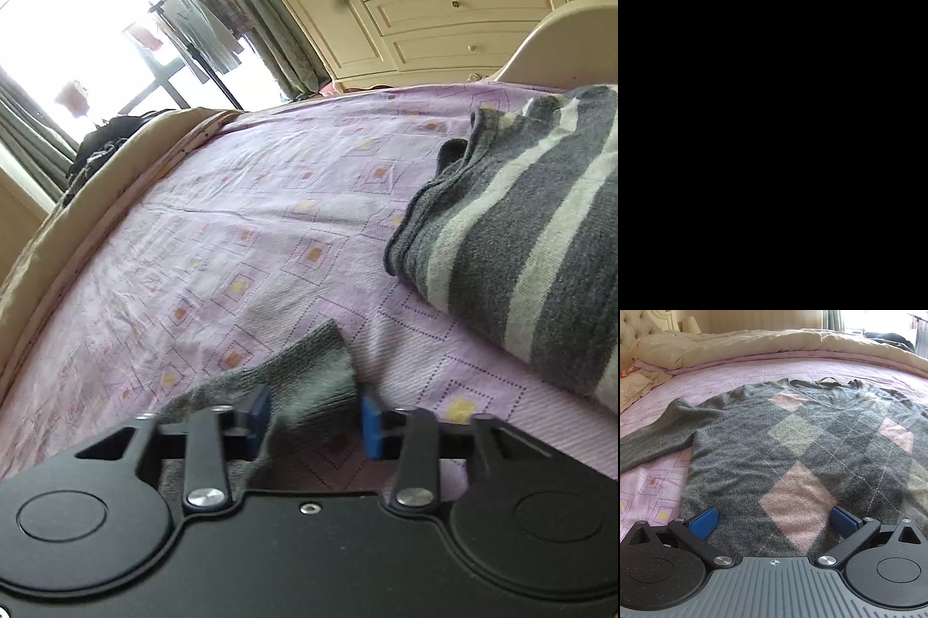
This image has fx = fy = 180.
how far away is the spot at column 821, row 531 from the camera in this shot
Reply in plain English. It's 12.0 cm away.
how far away is the pink bedsheet at column 634, row 490 from the camera in this shot
Reply in plain English. It's 16.2 cm away.
how far away is the beige duvet at column 753, row 343 from the camera in this shot
Reply in plain English. It's 55.1 cm away.
how far away is the grey argyle sweater at column 800, row 452 from the camera in this shot
Reply in plain English. It's 17.9 cm away.
